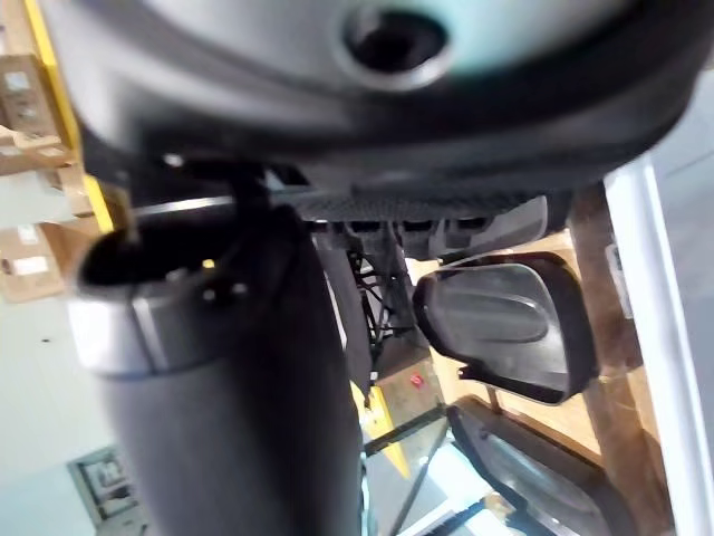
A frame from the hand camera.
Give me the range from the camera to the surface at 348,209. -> 3.0 inches
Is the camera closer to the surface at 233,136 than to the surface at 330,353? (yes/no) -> yes
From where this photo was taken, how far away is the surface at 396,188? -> 2.5 inches
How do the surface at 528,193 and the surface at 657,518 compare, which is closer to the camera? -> the surface at 528,193
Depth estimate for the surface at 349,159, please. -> 2.2 inches
